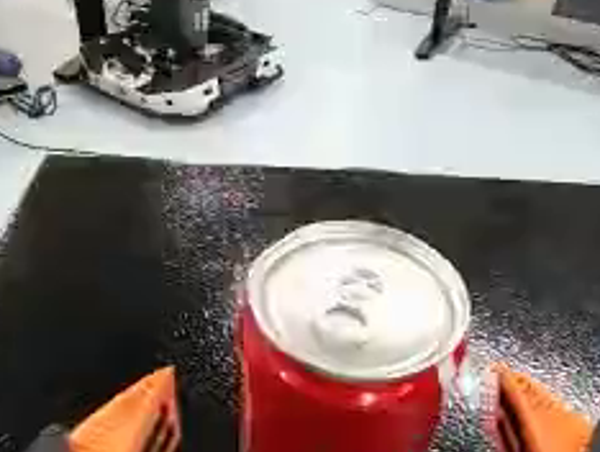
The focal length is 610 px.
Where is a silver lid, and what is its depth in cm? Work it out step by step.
Pixel: (352, 299)
Opposite edges: (250, 301), (467, 301)
Apparent size = 467 - 250 = 217 px
True size ≈ 5.6 cm
Distance from the camera = focal length * true size / apparent size = 610 * 5.6 / 217 = 15.7 cm
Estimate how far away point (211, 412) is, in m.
0.246
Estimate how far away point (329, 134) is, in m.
2.085
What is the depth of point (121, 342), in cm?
26.8
